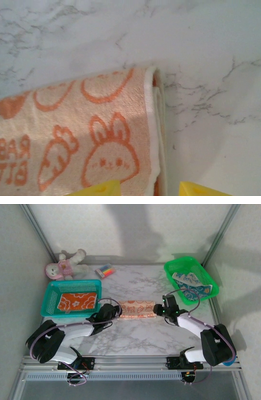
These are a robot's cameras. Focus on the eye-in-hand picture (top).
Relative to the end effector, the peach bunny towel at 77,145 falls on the left.
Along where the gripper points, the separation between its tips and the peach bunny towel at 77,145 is 6.8 cm.
